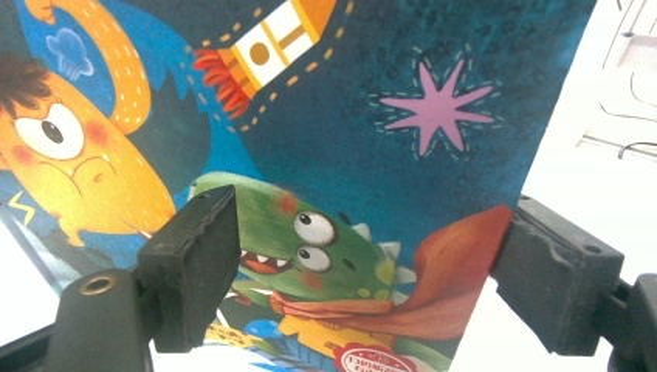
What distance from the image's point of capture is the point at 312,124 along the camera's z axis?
72 mm

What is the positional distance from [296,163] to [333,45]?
0.091 ft

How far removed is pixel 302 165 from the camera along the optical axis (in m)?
0.078

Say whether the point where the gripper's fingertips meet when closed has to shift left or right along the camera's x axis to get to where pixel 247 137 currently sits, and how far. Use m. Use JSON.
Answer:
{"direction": "left", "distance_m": 0.028}

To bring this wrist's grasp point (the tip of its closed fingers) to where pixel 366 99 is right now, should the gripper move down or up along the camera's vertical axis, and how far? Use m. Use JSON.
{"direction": "up", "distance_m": 0.025}

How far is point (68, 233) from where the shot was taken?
138 millimetres

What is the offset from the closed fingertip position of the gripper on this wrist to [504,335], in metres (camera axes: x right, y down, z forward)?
(0.097, 0.081, 0.088)

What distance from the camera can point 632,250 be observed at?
0.243 m

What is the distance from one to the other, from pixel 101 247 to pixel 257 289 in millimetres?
74

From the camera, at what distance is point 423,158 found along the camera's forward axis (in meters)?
0.069

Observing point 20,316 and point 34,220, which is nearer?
point 34,220

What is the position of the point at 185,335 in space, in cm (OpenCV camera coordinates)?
(-2.7, 2.9, 6.4)

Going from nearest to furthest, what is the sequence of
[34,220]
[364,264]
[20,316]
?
[364,264], [34,220], [20,316]

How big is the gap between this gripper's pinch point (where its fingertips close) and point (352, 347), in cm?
4.7

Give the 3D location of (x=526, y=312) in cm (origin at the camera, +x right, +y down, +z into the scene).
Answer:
(4.4, 2.8, 7.5)

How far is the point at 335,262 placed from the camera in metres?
0.092

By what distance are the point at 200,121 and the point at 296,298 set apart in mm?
60

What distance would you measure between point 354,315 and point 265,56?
0.251ft

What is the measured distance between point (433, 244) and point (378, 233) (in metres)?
0.013

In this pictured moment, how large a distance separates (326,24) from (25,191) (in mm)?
137

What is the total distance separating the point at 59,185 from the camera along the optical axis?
115mm

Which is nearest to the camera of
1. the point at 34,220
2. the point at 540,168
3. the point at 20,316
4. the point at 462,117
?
the point at 462,117

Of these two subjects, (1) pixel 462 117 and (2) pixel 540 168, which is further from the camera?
(2) pixel 540 168

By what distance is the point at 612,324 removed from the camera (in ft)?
0.203

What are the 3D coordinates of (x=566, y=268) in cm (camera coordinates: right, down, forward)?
(4.5, 1.6, 6.3)

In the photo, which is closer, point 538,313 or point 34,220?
point 538,313

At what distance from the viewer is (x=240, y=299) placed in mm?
118
